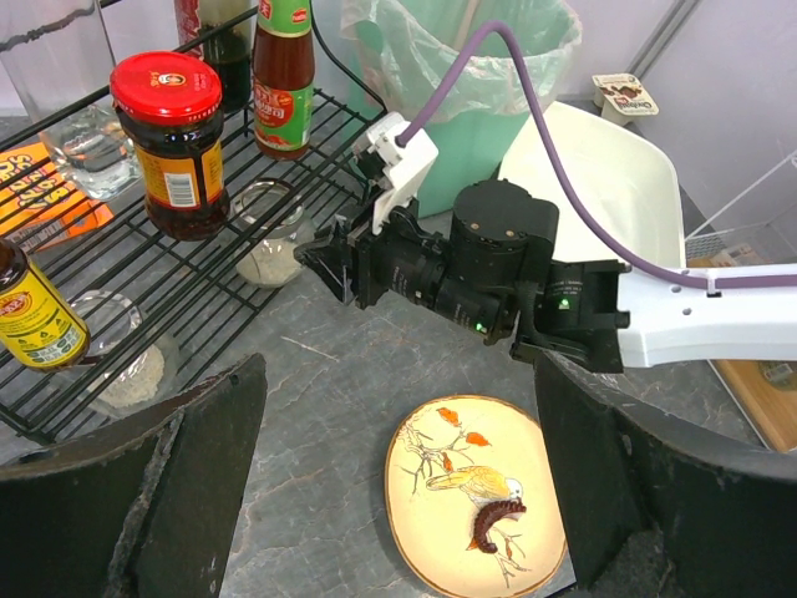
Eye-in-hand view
In the image, the sideways direction away from the sauce bottle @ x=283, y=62 for the gripper is right.
Compared with the jaws, the red-lidded jar is further to the left in the image.
